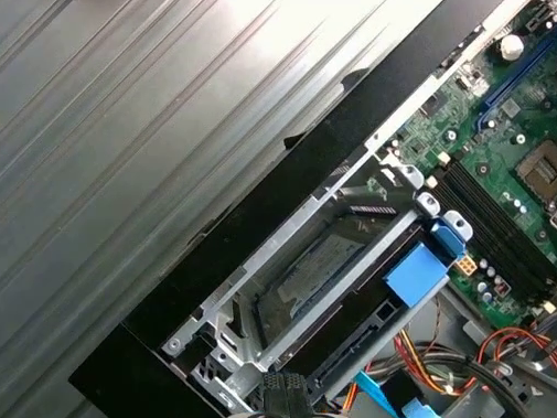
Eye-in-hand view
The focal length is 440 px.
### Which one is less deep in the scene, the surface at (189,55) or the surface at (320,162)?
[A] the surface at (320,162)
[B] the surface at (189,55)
[A]

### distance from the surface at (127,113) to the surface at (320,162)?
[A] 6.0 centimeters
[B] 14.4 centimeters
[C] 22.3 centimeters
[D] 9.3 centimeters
[C]

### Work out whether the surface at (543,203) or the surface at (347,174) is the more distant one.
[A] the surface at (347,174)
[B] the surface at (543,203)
[B]

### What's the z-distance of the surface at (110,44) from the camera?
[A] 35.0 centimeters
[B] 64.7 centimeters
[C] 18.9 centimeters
[A]

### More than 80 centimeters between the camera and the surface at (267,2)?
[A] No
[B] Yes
[A]

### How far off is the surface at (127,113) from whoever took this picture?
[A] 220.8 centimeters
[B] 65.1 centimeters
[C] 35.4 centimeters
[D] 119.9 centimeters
[C]

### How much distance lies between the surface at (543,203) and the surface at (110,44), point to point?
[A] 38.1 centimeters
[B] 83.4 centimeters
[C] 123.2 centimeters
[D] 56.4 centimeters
[A]

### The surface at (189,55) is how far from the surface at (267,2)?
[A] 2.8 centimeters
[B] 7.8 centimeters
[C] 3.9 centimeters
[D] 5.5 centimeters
[B]

